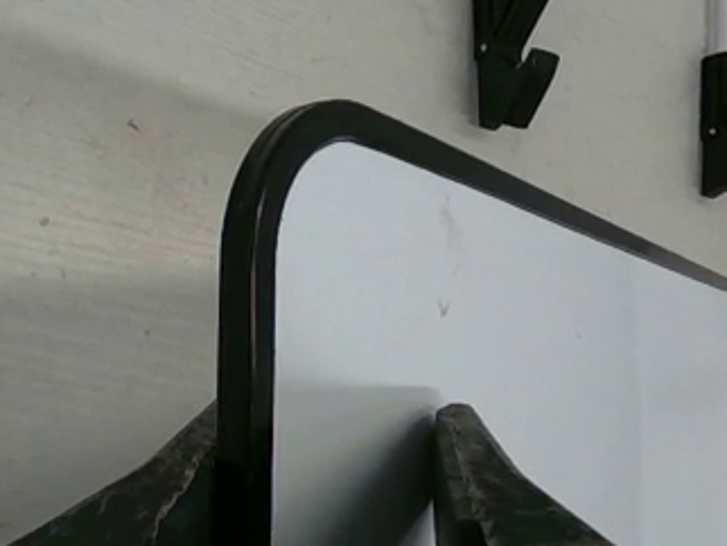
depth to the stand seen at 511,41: 35.4 centimeters.
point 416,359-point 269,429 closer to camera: Point 269,429.
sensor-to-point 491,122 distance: 35.8 centimeters.
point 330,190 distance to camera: 13.5 centimeters.
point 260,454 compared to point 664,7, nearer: Point 260,454.
